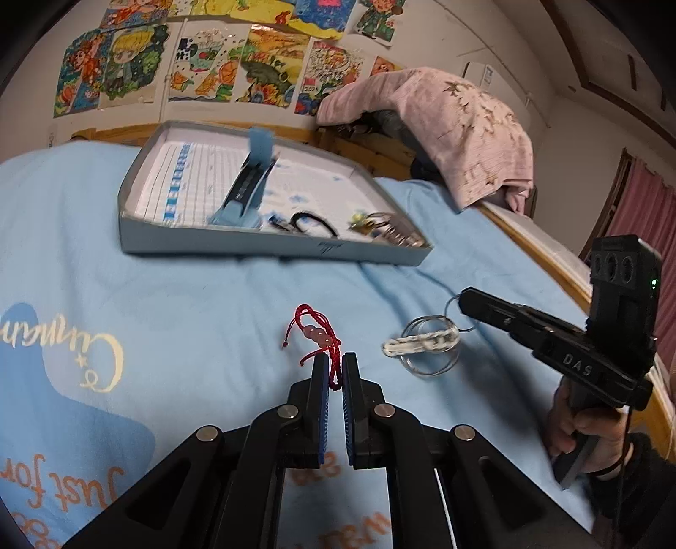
Input: Tell me how far into the scene the tray at <271, 249> sits, measured from the camera. [inches] Return JSON.
Output: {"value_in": 8.4}
Input: Tell me how far into the scene the spot at pixel <510, 315> sits, measured from the camera. [inches] Return JSON.
Output: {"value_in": 5.7}
Input: Tell me how far into the scene the spot at pixel <282, 360> sits, measured from the camera. [inches] Return JSON.
Output: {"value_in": 6.2}
Input: Tell me how far into the scene the spot at pixel <143, 230> sits, measured from the camera. [inches] Return JSON.
Output: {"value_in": 5.7}
Input: Tell me how far into the scene the spot at pixel <377, 308> sits, measured from the camera. [inches] Return JSON.
Output: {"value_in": 9.0}
Input: Tell me how far into the scene the spot at pixel <200, 153> sits, measured from the camera. [inches] Return JSON.
Output: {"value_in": 10.7}
